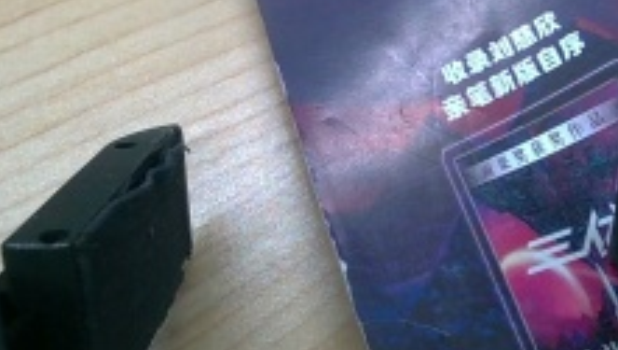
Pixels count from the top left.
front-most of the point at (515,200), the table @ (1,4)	The point at (515,200)
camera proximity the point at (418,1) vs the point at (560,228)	The point at (560,228)
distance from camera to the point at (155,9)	13.2 cm
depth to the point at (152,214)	8.0 cm
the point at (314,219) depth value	11.2 cm
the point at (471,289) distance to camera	10.1 cm
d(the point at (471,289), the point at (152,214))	5.3 cm
